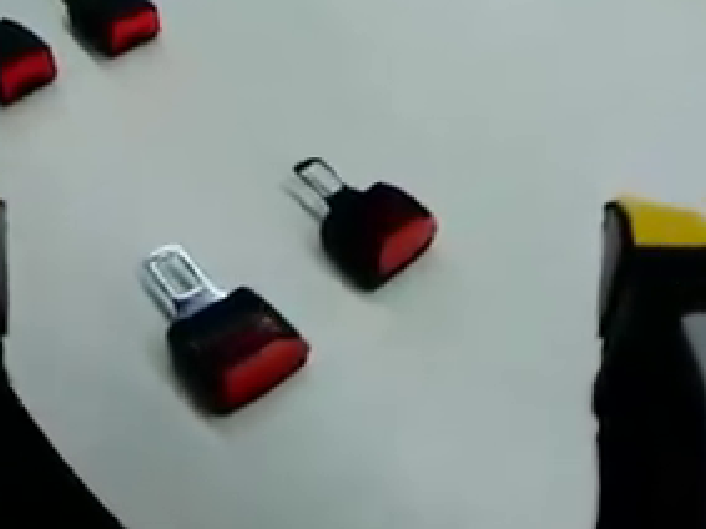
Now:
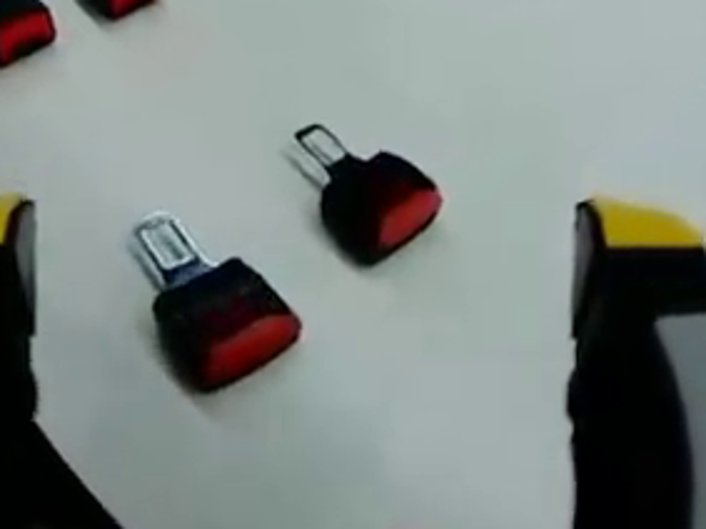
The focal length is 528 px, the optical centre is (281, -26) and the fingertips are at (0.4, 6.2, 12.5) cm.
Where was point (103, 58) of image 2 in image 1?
[103, 96]
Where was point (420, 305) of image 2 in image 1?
[421, 329]
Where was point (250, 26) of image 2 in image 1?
[244, 62]
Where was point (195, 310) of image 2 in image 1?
[208, 338]
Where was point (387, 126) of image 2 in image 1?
[381, 157]
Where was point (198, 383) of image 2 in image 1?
[212, 406]
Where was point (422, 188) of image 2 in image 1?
[418, 216]
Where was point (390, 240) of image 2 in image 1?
[389, 265]
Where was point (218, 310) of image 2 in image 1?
[229, 337]
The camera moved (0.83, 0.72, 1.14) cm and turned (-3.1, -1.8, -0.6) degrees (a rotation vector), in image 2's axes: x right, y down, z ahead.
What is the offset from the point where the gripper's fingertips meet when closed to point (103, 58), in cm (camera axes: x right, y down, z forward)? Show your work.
Match in image 1: (103, 96)
Lens distortion: too large to triangulate
Depth ≈ 34.2 cm
Right of the camera ≈ -12.1 cm
Down from the camera ≈ 5.7 cm
From the fingertips = (right, down, depth) - fingertips = (-12.1, 5.7, 34.2) - (0.4, 6.2, 12.5) = (-12.5, -0.5, 21.7) cm
Between the fingers? no
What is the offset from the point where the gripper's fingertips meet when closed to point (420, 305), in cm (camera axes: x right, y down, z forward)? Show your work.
Match in image 1: (421, 329)
Lens distortion: too large to triangulate
Depth ≈ 21.4 cm
Right of the camera ≈ 6.8 cm
Down from the camera ≈ 16.1 cm
From the fingertips = (right, down, depth) - fingertips = (6.8, 16.1, 21.4) - (0.4, 6.2, 12.5) = (6.4, 9.9, 8.9) cm
Between the fingers? no
